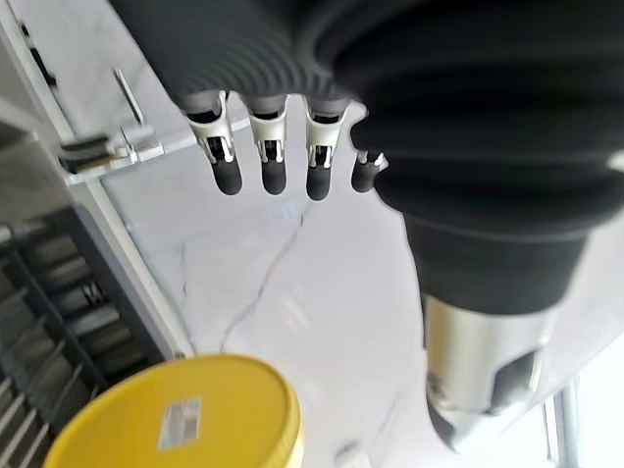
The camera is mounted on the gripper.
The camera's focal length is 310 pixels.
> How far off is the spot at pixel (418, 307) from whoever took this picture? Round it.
28 inches from the camera.
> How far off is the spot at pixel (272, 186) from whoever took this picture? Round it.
7 inches from the camera.
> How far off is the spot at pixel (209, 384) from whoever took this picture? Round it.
9 inches from the camera.
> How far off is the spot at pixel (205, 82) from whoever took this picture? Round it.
3 inches from the camera.
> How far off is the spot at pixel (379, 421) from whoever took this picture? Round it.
28 inches from the camera.
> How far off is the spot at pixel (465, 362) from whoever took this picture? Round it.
3 inches from the camera.
